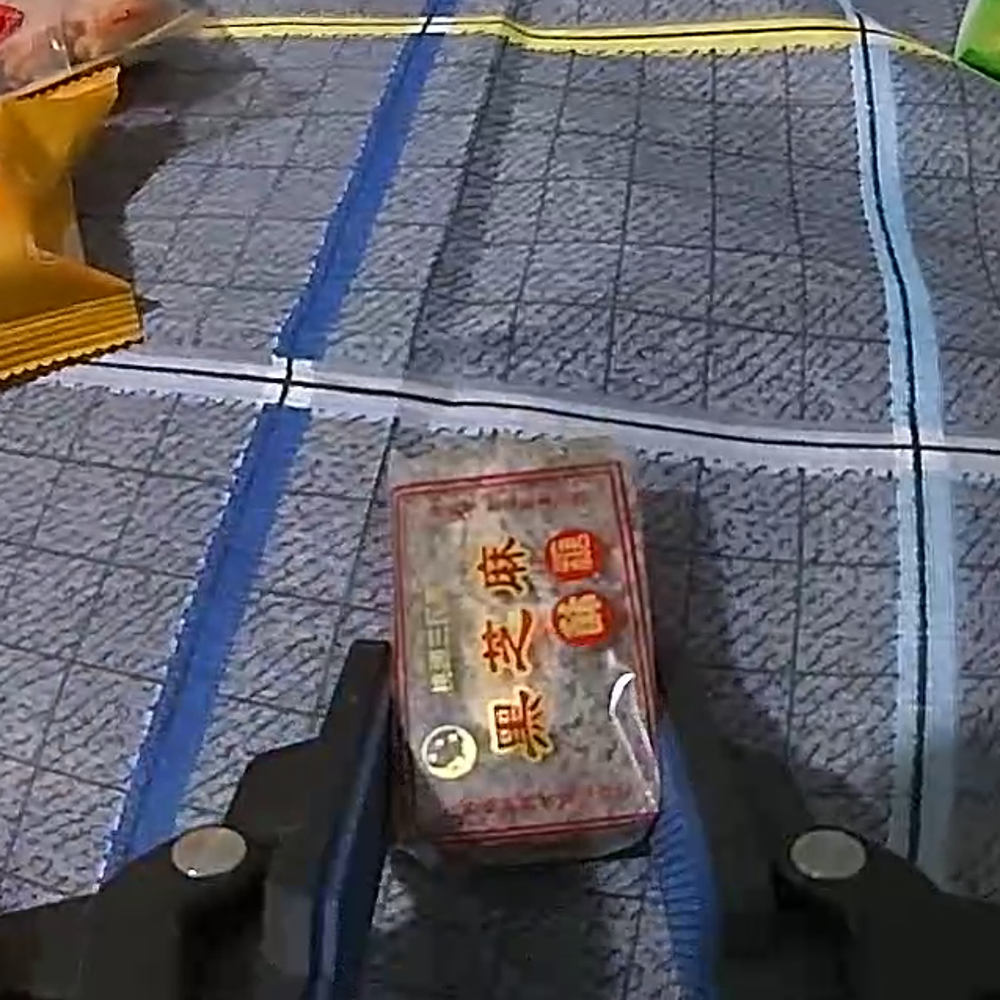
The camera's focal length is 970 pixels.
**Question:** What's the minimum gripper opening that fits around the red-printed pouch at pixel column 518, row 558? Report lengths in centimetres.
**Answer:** roughly 3.0 cm

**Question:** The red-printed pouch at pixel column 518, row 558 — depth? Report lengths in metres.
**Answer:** roughly 0.115 m

